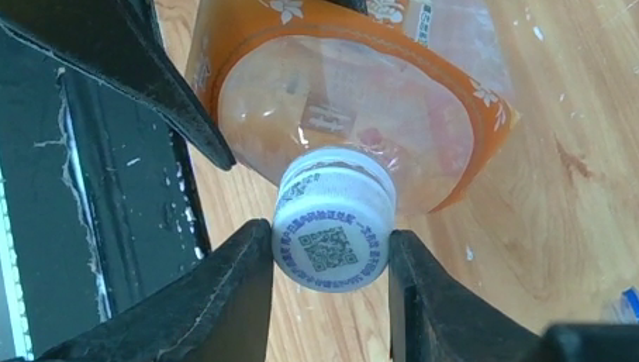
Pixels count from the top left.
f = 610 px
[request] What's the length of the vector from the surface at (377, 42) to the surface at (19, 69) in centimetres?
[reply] Roughly 31.2 cm.
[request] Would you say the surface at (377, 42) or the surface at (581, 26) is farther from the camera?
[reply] The surface at (581, 26) is further.
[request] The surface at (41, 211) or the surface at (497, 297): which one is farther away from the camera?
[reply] Probably the surface at (41, 211).
